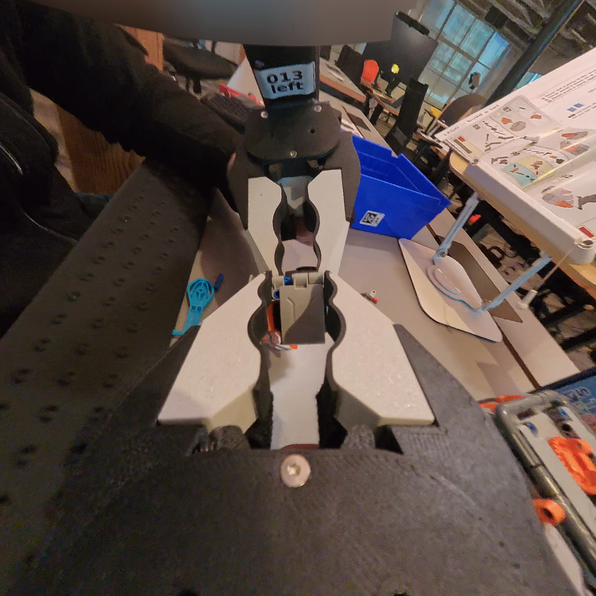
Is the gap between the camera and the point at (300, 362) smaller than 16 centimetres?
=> nope
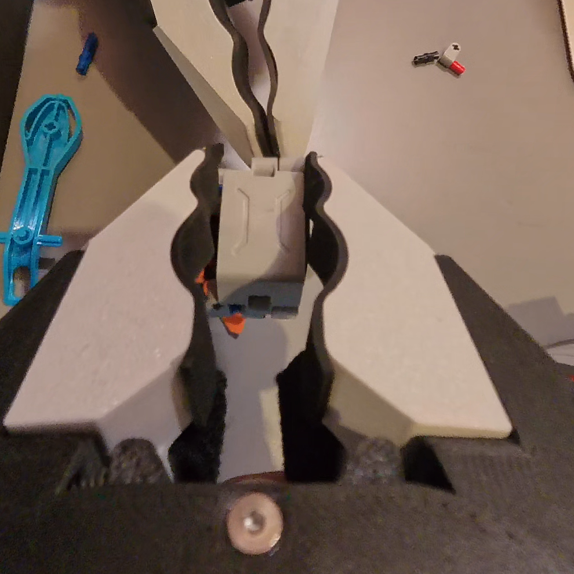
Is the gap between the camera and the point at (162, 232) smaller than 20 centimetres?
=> yep
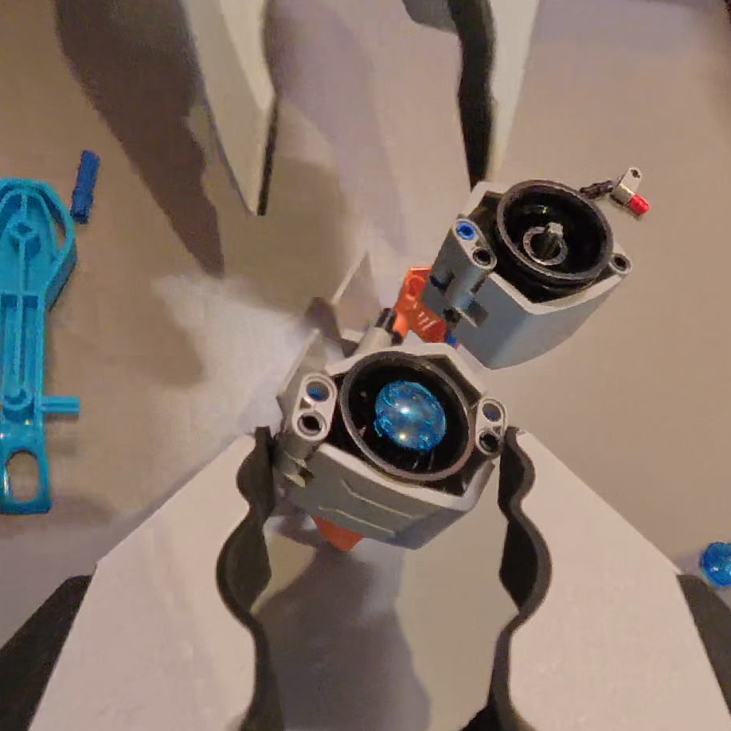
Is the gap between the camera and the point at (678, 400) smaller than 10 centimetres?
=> nope
